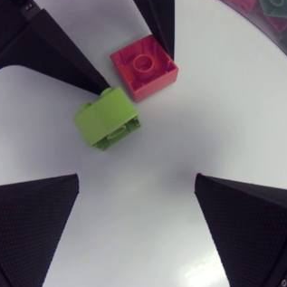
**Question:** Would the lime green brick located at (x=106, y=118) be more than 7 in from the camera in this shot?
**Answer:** no

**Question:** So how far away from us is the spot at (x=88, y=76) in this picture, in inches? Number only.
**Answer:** 4

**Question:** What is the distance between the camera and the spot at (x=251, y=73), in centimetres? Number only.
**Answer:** 14

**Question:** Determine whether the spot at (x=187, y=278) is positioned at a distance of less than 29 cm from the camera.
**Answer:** yes

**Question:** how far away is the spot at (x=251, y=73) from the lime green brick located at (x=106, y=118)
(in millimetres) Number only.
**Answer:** 116

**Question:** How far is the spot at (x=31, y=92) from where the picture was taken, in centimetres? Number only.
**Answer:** 14

